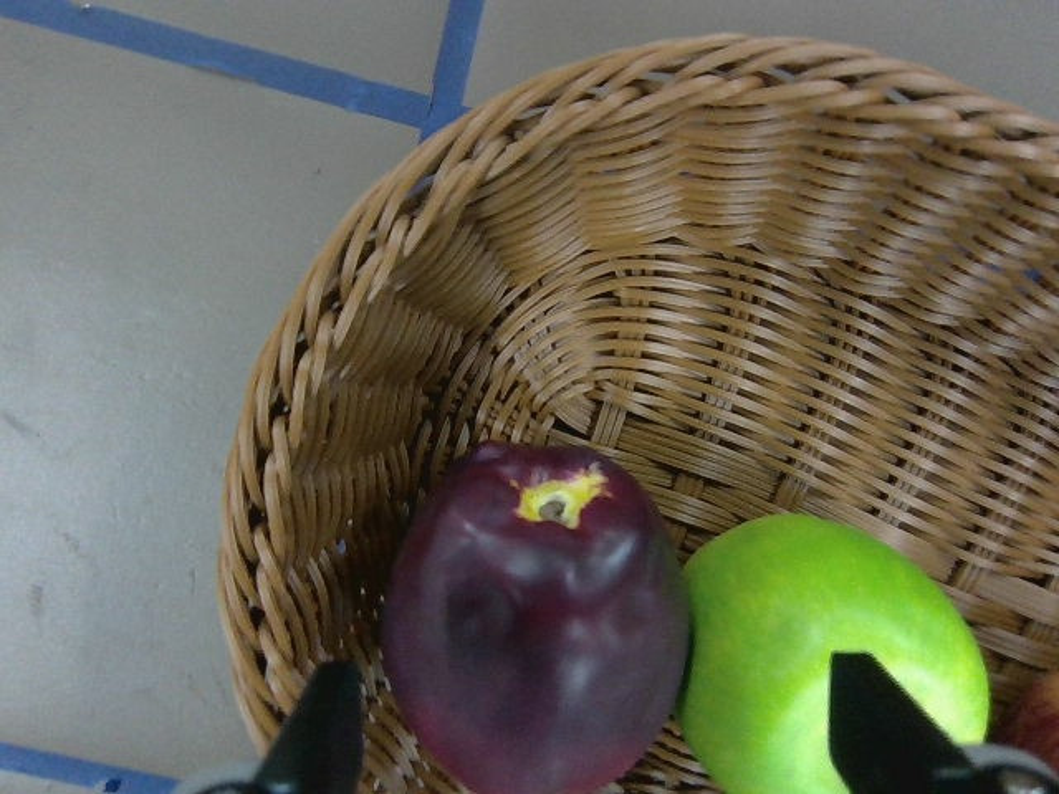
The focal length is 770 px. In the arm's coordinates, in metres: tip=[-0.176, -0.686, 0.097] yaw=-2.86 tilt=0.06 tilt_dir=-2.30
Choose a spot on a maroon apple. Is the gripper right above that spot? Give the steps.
Maroon apple: at (535, 616)
Spot straight below the gripper: (585, 660)
Offset right in the picture ≈ -0.011 m
Offset up in the picture ≈ 0.010 m
Picture right, in the arm's axes = (cos(yaw), sin(yaw)) = (cos(-2.86), sin(-2.86)) = (-0.961, -0.278)
Picture up, in the arm's axes = (-sin(yaw), cos(yaw)) = (0.278, -0.961)
Move = offset right × picture right + offset up × picture up = -0.011 × (-0.961, -0.278) + 0.010 × (0.278, -0.961) = (0.013, -0.007) m
Target = tip + move = (-0.176, -0.686) + (0.013, -0.007) = (-0.163, -0.693) m
Distance to move = √(0.013² + (-0.007)²) = 0.015 m
Lined up (within 0.02 m)? 0.015 < 0.02, so yes
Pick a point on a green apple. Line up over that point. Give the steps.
Green apple: at (791, 588)
Spot straight below the gripper: (585, 660)
Offset right in the picture ≈ 0.052 m
Offset up in the picture ≈ 0.009 m
Picture right, in the arm's axes = (cos(yaw), sin(yaw)) = (cos(-2.86), sin(-2.86)) = (-0.961, -0.278)
Picture up, in the arm's axes = (-sin(yaw), cos(yaw)) = (0.278, -0.961)
Move = offset right × picture right + offset up × picture up = 0.052 × (-0.961, -0.278) + 0.009 × (0.278, -0.961) = (-0.047, -0.023) m
Target = tip + move = (-0.176, -0.686) + (-0.047, -0.023) = (-0.223, -0.709) m
Distance to move = √((-0.047)² + (-0.023)²) = 0.052 m
Lined up before moving (within 0.02 m)? 0.052 ≥ 0.02, so no
